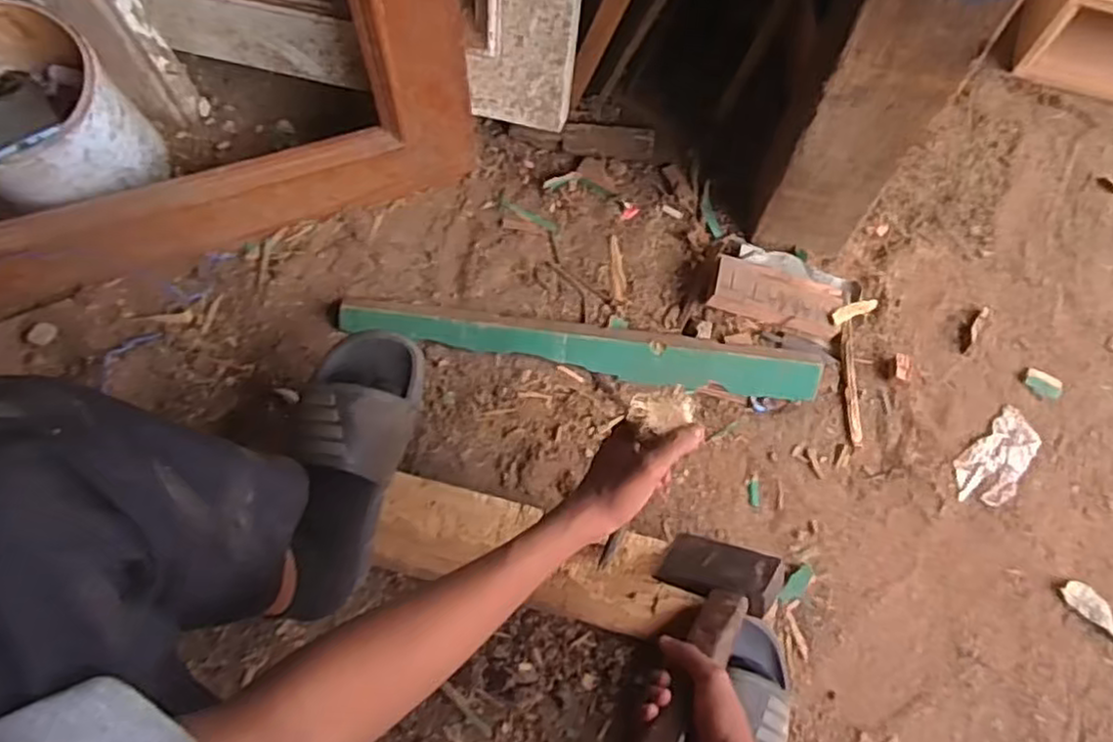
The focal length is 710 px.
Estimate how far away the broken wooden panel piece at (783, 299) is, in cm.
84.9
